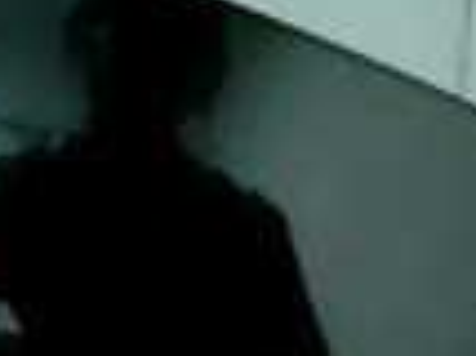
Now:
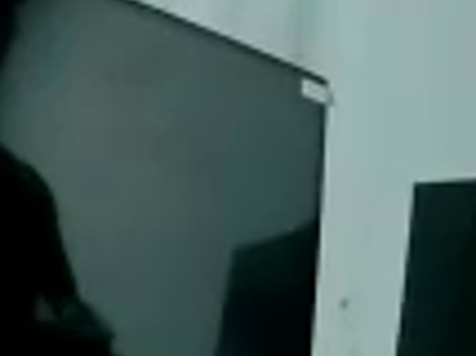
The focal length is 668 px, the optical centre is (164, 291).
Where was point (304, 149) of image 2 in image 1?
out of view
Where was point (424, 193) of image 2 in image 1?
out of view
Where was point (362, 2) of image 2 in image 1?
out of view
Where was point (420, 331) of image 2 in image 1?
out of view
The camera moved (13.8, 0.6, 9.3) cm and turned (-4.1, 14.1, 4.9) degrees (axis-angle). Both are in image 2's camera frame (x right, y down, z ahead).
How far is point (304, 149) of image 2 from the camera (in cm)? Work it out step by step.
Same point in image 1: out of view, so can't triangulate
Depth ≈ 41.4 cm
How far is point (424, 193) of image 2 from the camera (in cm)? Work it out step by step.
Same point in image 1: out of view, so can't triangulate
Depth ≈ 55.1 cm
